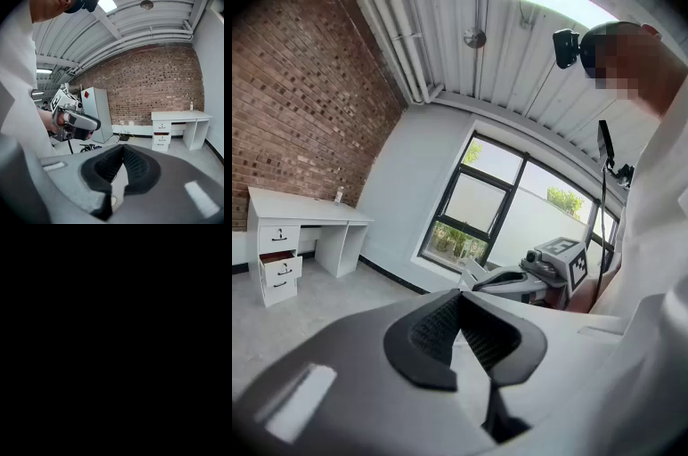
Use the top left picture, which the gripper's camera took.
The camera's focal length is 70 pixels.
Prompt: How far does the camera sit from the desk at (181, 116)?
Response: Looks like 79.1 cm.

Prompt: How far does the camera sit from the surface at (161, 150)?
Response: Looks like 102.1 cm.

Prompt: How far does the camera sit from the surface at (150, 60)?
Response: Looks like 121.6 cm.

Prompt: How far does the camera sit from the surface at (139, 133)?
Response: Looks like 175.2 cm.

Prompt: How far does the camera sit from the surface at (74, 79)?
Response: Looks like 292.1 cm.

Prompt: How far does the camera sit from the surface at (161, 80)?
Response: Looks like 120.8 cm.

